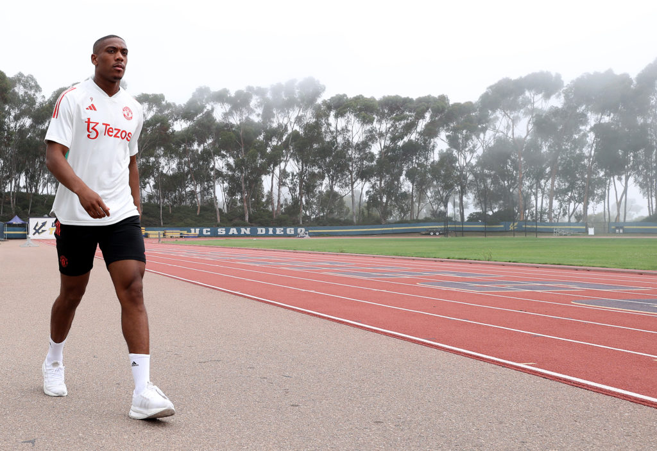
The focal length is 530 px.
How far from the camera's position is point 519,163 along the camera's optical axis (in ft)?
226

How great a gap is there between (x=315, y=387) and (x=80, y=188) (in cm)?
195

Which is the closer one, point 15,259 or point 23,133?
point 15,259

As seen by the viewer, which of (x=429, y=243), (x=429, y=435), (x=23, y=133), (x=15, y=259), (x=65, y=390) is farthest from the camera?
(x=23, y=133)

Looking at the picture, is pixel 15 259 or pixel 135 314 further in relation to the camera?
pixel 15 259

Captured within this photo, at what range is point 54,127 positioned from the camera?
302cm

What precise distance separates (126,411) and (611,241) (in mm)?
40102

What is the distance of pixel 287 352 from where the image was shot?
15.5ft

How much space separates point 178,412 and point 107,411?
408mm

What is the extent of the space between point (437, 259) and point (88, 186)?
1597 centimetres

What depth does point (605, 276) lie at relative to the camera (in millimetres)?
12609

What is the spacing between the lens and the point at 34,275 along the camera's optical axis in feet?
41.3

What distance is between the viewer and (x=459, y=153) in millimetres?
69812

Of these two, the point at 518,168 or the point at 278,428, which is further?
the point at 518,168

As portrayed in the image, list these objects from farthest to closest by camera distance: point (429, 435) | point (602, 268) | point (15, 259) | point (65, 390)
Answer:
1. point (15, 259)
2. point (602, 268)
3. point (65, 390)
4. point (429, 435)

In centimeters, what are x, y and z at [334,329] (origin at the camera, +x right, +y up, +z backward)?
(7, -113, -583)

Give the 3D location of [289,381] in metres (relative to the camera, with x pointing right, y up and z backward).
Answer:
(-0.27, -1.10, -3.76)

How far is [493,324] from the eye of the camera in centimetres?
610

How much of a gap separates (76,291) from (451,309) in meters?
5.09

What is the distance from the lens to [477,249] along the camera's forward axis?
2617 cm

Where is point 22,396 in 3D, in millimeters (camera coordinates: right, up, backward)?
(-1933, -1079, -3359)

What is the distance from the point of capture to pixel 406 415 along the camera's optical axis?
304 cm

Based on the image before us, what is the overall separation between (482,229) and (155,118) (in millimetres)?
40926
